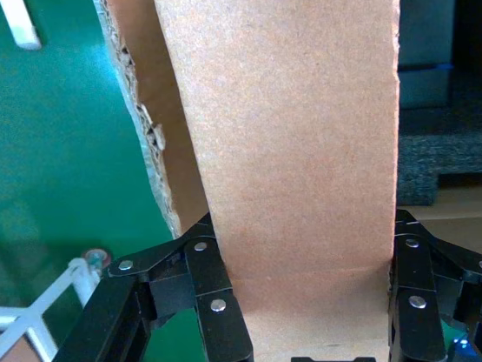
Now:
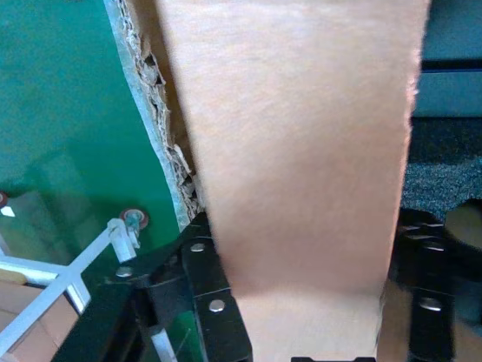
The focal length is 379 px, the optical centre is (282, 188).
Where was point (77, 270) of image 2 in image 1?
[38, 311]
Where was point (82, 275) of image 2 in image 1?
[43, 316]
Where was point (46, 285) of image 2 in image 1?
[4, 330]
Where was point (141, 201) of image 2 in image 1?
[103, 240]
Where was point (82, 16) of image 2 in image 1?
[42, 65]
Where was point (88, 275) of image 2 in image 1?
[49, 316]
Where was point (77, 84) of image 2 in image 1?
[35, 129]
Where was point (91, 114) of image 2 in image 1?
[49, 157]
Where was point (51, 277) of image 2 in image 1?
[10, 320]
